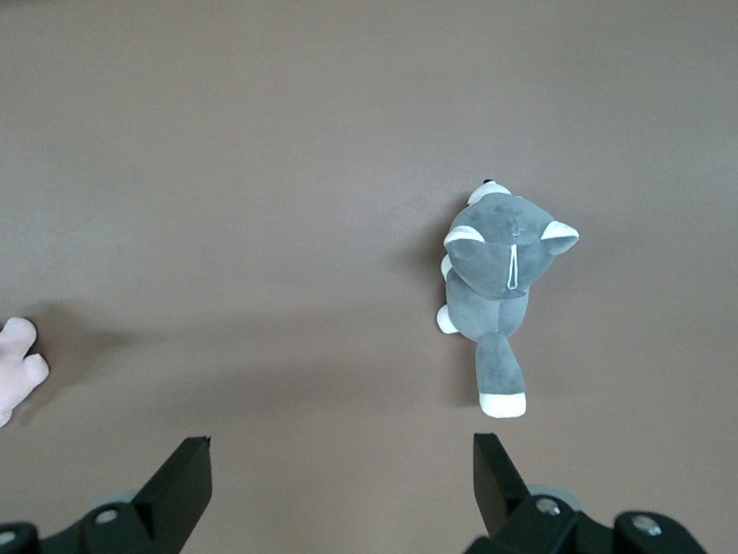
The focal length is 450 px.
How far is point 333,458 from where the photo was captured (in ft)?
2.065

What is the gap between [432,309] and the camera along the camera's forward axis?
2.020 ft

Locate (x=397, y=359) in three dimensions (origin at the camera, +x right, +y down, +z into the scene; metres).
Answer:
(0.035, 0.112, 0.620)

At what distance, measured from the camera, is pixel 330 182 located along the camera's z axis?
1.974 feet

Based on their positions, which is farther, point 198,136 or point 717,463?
point 717,463

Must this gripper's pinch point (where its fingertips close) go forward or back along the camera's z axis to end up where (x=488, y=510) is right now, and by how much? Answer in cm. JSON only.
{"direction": "back", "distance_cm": 3.6}

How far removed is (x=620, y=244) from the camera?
612 millimetres

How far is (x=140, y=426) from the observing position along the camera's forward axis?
62.3 cm

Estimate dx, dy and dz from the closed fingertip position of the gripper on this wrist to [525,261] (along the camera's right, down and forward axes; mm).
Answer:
(171, -78, 301)

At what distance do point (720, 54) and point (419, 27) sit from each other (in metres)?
0.406

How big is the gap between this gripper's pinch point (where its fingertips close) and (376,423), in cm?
48.4

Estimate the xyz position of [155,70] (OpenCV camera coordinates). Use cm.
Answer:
(-28.9, -27.7, 58.9)

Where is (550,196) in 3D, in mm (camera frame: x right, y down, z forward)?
(244, -112, 606)

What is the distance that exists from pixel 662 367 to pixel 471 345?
10.81 inches

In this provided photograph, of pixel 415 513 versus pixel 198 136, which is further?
pixel 415 513

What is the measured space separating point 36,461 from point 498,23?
87.8 cm

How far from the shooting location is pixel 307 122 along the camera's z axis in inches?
23.45

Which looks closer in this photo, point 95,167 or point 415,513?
point 95,167

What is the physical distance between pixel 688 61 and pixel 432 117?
353 mm

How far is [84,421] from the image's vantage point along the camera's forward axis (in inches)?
24.47

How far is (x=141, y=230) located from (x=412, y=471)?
1.653ft

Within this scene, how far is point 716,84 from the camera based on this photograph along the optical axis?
1.960ft

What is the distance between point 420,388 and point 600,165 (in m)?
0.392

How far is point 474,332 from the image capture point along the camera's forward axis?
1.815 ft

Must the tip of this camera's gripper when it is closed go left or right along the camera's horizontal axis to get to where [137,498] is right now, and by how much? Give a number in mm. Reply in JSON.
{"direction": "left", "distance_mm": 50}
